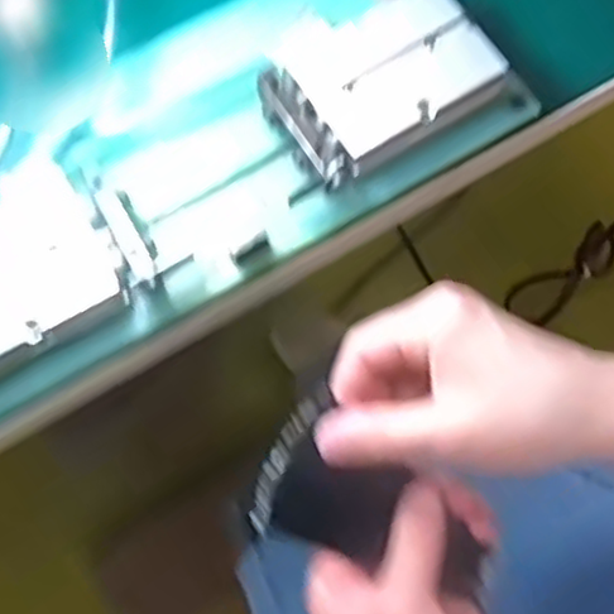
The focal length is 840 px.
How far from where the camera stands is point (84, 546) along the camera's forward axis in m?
1.007

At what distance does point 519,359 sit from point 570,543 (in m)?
0.273

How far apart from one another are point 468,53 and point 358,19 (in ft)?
0.156

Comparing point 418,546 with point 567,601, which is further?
point 567,601

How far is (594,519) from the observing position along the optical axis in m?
0.529

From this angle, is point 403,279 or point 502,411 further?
point 403,279

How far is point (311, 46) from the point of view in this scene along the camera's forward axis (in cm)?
35.2

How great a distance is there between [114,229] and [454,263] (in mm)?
851

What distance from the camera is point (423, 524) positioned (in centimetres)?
33.2

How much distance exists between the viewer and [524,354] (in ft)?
1.021

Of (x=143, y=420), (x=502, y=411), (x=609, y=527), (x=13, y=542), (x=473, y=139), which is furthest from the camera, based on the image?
(x=143, y=420)

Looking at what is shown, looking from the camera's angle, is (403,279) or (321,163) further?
(403,279)

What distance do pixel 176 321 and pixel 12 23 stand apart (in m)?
0.149

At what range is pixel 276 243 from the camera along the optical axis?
340 millimetres

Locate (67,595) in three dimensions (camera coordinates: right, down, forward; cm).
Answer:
(-27.8, 33.5, 98.2)

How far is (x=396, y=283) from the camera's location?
112.1cm

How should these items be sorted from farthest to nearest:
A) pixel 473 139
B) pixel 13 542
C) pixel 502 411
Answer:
pixel 13 542
pixel 473 139
pixel 502 411

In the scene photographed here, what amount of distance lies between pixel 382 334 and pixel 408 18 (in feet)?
0.438

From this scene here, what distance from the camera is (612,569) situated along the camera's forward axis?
1.714 feet

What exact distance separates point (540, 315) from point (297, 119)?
1.487 ft

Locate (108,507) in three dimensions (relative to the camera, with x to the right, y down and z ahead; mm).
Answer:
(-243, 244, 1031)

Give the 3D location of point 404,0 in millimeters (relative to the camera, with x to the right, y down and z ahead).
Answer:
(41, -129, 351)

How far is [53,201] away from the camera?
13.04 inches
